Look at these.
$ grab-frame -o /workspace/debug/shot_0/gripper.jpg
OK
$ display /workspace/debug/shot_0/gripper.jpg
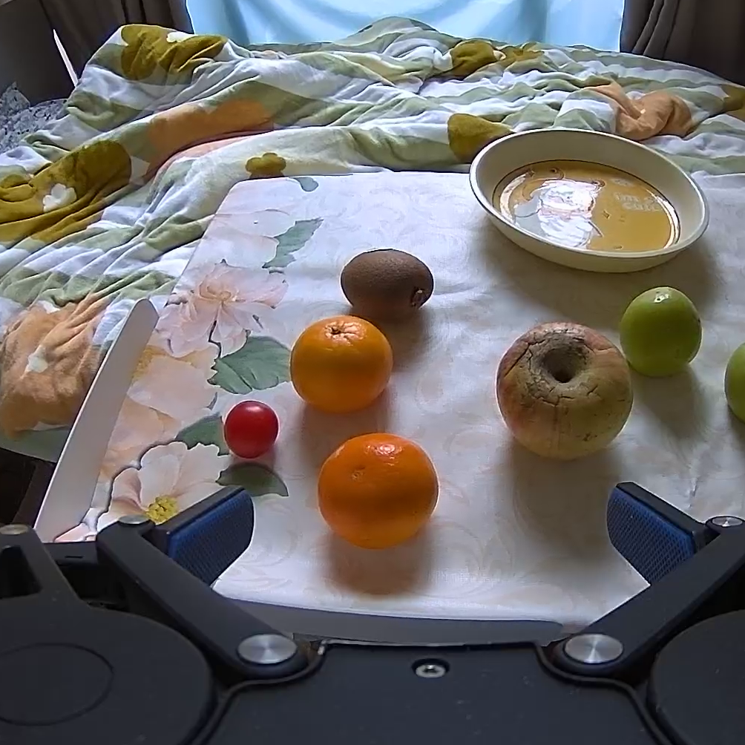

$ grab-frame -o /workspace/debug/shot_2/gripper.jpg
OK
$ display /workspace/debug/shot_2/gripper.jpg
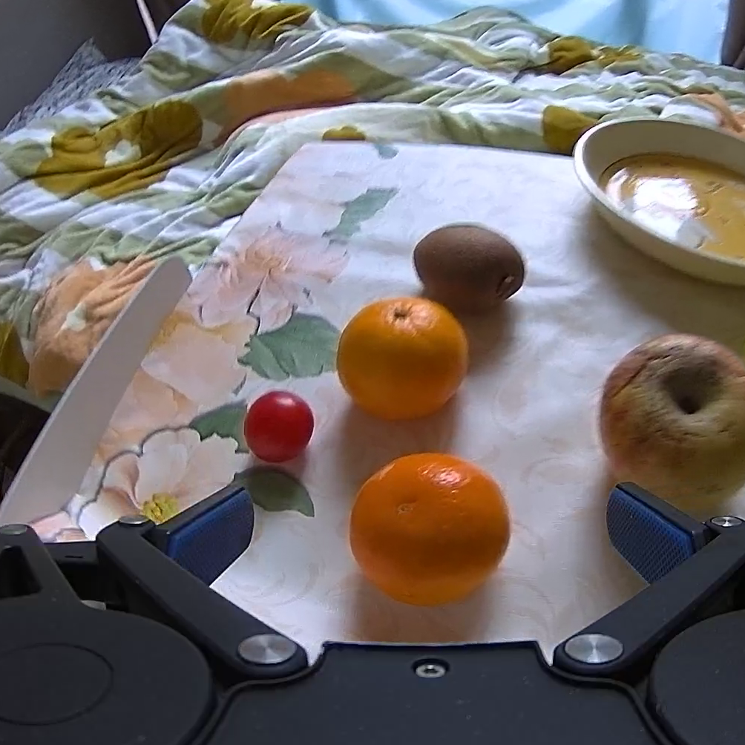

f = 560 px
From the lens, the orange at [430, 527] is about one hundred seventy-eight millimetres away.
